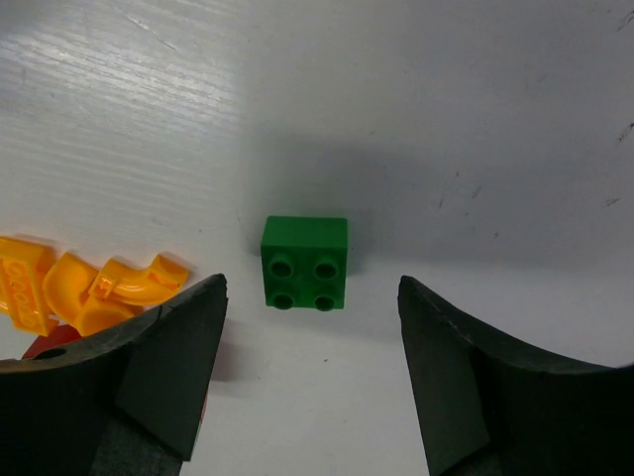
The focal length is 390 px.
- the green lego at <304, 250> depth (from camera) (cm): 14
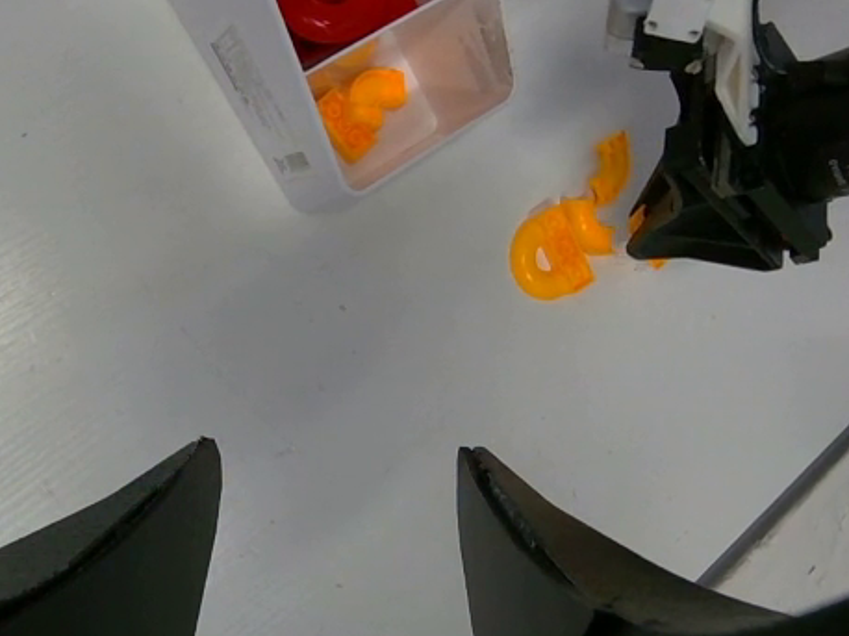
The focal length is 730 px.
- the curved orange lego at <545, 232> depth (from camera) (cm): 40
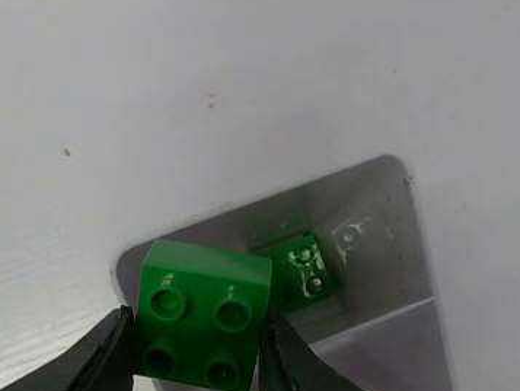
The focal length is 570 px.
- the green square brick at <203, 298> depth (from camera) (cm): 13
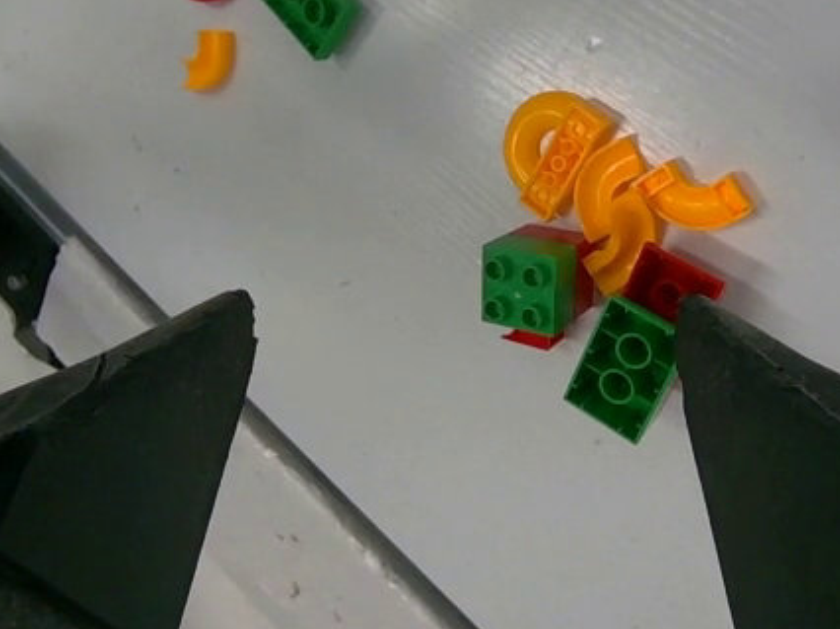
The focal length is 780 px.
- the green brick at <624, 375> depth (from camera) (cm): 28
